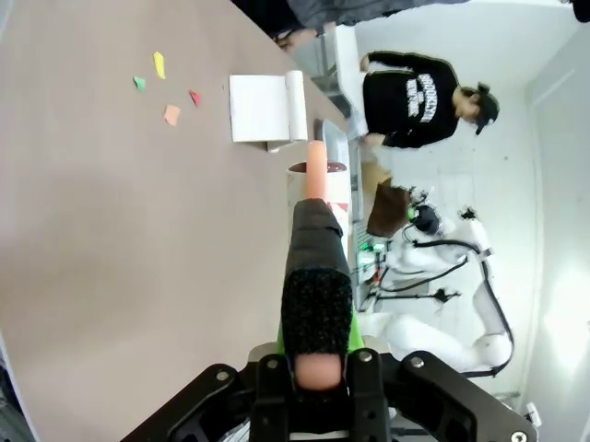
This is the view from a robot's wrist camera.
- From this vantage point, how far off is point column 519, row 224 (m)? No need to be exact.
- 3.4 metres.
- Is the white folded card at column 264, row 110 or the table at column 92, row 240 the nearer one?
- The table.
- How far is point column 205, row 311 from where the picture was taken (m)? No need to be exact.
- 0.4 metres.
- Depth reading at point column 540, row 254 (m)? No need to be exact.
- 3.3 metres.
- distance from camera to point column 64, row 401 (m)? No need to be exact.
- 0.2 metres.
